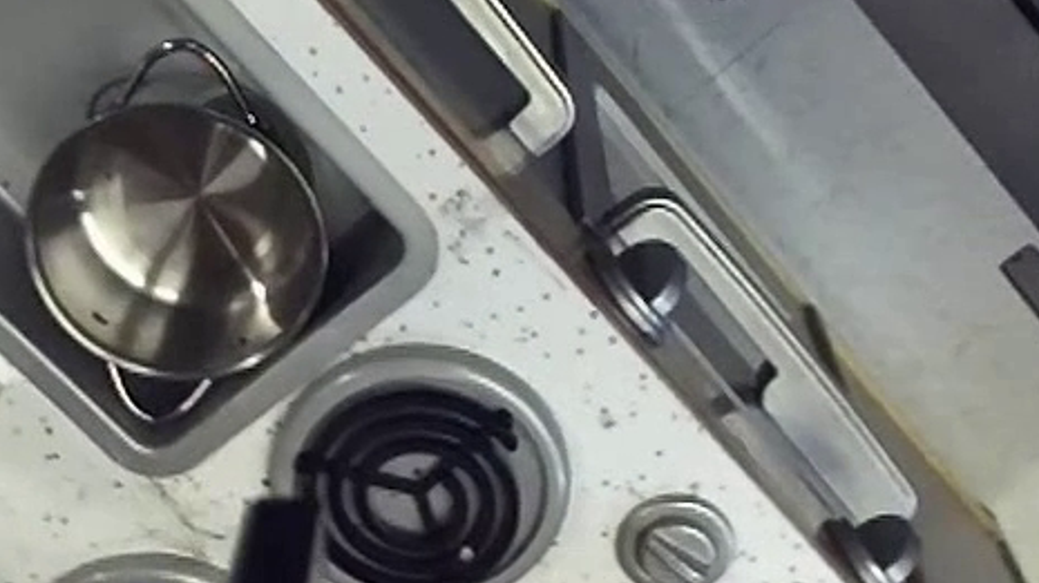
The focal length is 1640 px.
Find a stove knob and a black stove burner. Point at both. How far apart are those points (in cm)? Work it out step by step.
Stove knob: pixel (669, 537), depth ~ 75.1 cm
Black stove burner: pixel (412, 476), depth ~ 74.3 cm
Difference across the image ~ 12.1 cm
Depth difference = 75.1 - 74.3 = 0.8 cm
Straight-line distance = sqrt(difference across the image**2 + depth difference**2) = sqrt(12.1**2 + 0.8**2) = 12.1 cm
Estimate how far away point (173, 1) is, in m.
0.70
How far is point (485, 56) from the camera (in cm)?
82.2
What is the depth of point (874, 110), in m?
1.29
